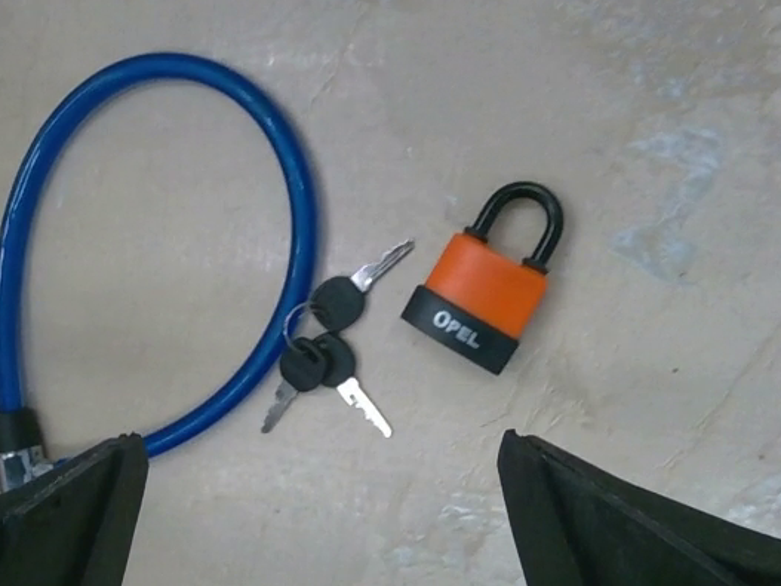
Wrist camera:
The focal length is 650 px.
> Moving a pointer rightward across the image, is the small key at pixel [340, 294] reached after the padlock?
no
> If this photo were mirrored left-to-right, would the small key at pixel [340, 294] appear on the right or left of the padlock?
right
